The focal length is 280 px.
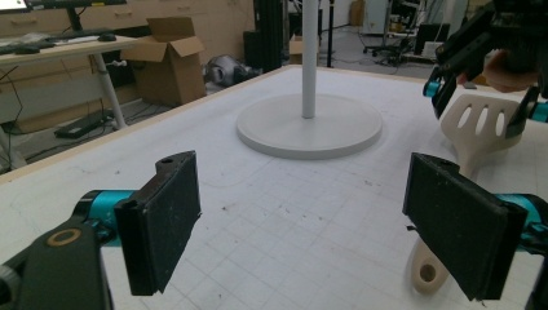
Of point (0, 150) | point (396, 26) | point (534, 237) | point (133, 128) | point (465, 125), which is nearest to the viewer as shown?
point (534, 237)

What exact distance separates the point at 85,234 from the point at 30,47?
5.257 ft

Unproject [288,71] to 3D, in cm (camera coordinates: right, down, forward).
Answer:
(3.5, -20.1, 67.9)

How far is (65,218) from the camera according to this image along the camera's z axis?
0.264 meters

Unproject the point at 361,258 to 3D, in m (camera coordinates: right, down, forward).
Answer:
(0.065, 0.077, 0.208)

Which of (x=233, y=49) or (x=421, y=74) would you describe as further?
(x=233, y=49)

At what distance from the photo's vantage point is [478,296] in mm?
67

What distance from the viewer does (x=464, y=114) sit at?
40.5 centimetres

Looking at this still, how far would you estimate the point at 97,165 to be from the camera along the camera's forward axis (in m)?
0.344

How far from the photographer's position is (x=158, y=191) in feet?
0.239

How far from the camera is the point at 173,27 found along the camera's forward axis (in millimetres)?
2239

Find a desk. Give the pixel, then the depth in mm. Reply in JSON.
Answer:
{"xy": [63, 48], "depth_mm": 1255}

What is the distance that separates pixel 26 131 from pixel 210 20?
188.9cm

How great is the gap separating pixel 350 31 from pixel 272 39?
4.027 meters

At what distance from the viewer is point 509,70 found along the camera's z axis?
29.0 centimetres

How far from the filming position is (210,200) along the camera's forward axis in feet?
0.906

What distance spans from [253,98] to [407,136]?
27.8 centimetres

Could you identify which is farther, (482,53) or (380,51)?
(380,51)
